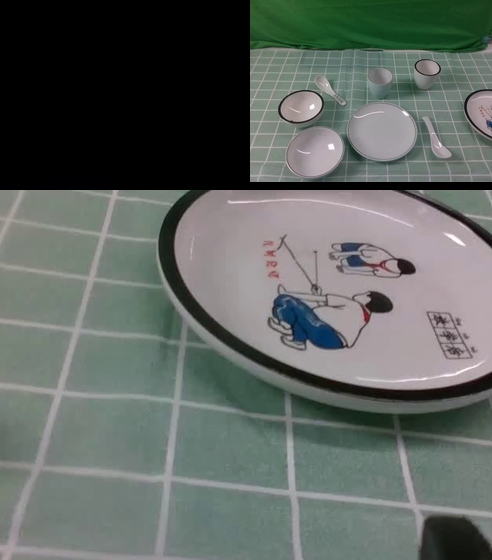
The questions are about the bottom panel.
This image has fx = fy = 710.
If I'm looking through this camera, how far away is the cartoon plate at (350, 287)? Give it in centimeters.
37.3 centimeters
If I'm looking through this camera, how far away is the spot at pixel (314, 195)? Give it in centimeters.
41.7 centimeters
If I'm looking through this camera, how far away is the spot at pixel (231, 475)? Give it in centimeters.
27.8 centimeters
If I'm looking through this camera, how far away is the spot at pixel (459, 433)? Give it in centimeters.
31.3 centimeters
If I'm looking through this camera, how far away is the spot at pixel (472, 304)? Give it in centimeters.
36.9 centimeters
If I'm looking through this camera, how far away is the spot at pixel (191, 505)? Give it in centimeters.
26.5 centimeters
